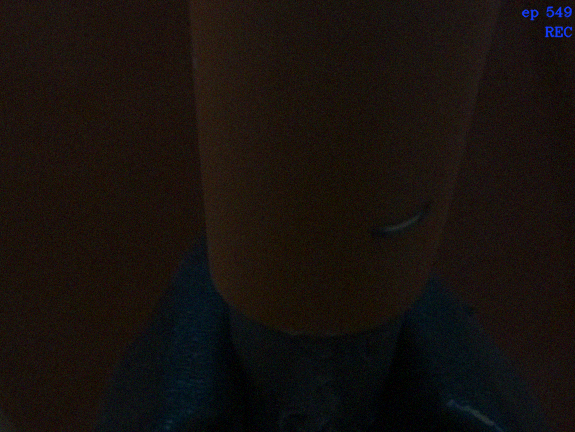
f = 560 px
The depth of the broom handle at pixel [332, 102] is 0.050 m.
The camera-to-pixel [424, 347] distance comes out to 0.066 m.
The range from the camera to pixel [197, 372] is 0.061 m.
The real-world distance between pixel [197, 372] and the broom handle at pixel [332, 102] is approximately 0.032 m.
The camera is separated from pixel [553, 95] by 0.536 m.
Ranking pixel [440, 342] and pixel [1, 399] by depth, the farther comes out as pixel [1, 399].
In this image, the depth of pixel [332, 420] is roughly 0.068 m.
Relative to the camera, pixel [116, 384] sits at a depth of 0.062 m.
